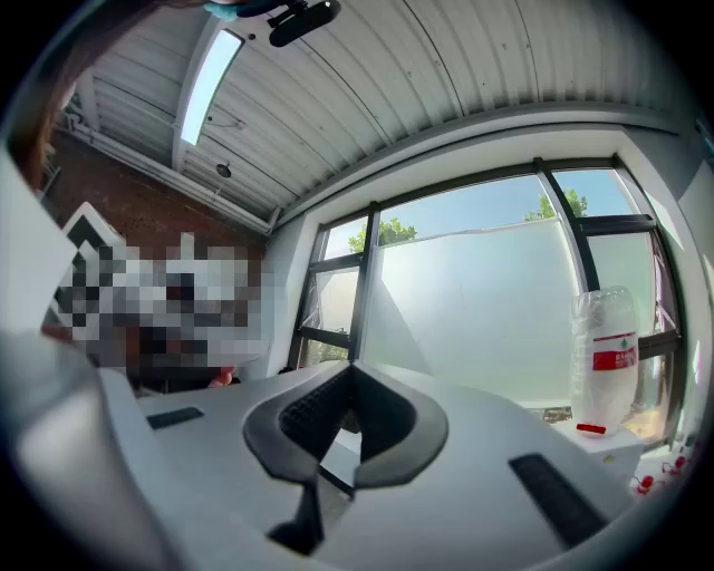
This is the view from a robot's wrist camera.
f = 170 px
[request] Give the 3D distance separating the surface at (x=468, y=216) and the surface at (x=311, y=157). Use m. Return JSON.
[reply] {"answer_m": 1.686}
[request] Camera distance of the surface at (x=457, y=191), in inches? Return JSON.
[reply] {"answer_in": 51.0}
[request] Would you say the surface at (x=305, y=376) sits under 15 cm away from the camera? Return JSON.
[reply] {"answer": true}
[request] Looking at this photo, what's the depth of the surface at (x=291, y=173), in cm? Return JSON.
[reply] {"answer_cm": 179.9}
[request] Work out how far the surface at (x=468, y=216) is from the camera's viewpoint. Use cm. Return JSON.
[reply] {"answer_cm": 117.9}
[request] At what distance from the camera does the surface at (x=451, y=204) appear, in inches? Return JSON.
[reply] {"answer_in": 51.3}
